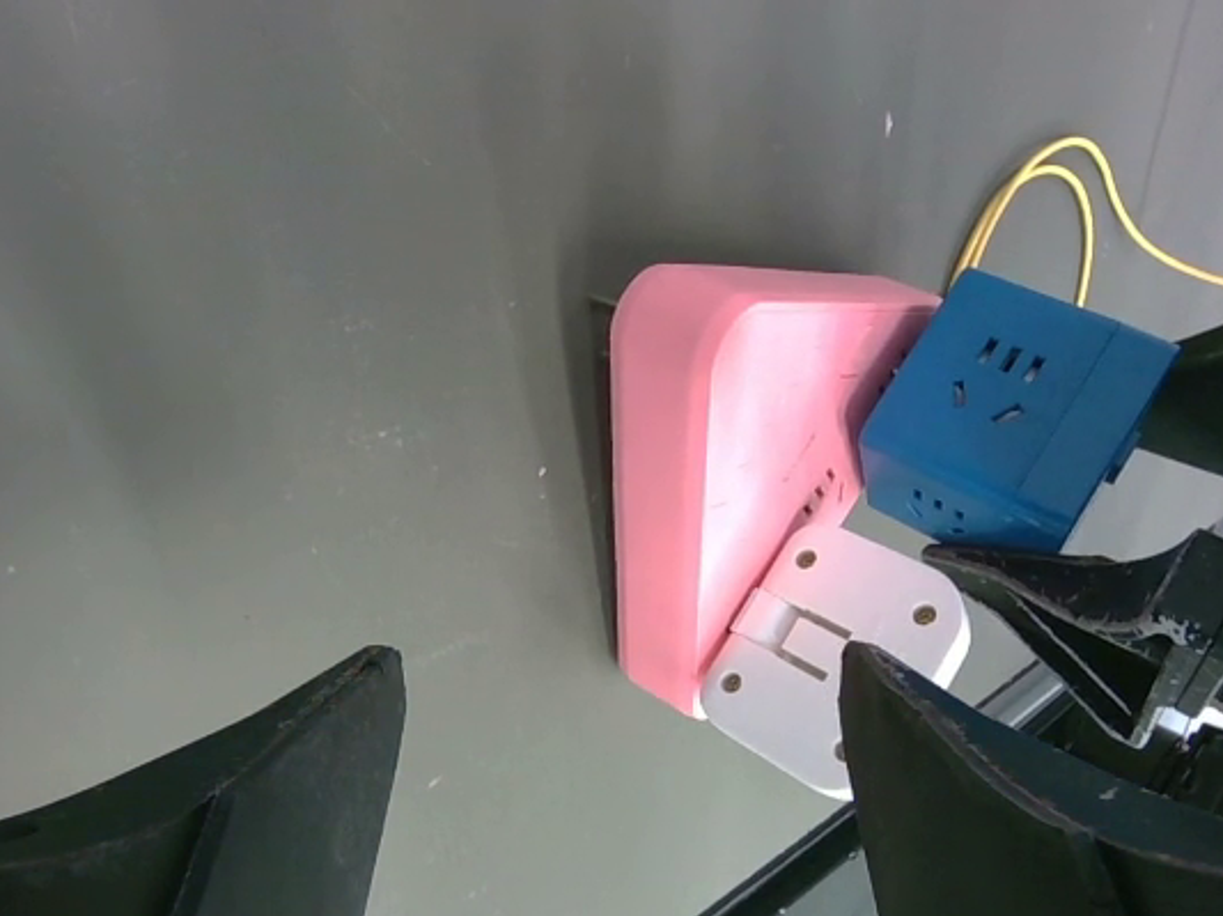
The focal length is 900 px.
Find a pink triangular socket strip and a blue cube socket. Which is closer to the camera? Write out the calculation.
Pink triangular socket strip: at (751, 373), depth ~ 20.7 cm
Blue cube socket: at (1010, 412), depth ~ 23.7 cm
Compare the depths: 20.7 < 23.7
Answer: pink triangular socket strip
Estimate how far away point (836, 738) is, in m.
0.235
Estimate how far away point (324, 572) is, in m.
0.206
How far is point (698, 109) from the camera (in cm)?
22.6
